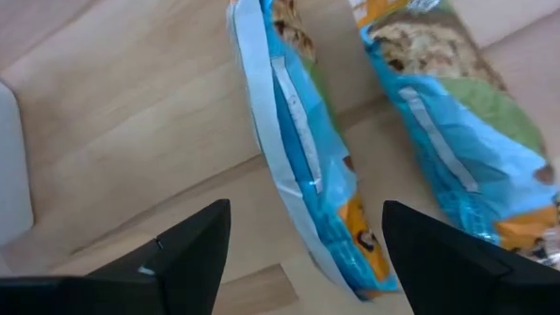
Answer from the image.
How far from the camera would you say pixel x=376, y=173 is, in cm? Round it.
~12cm.

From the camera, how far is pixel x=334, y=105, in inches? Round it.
~5in.

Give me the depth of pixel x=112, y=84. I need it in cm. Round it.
~13cm.

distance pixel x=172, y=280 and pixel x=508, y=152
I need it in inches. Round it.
~4in.

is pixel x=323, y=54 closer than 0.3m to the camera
Yes.

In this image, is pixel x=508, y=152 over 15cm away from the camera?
No.

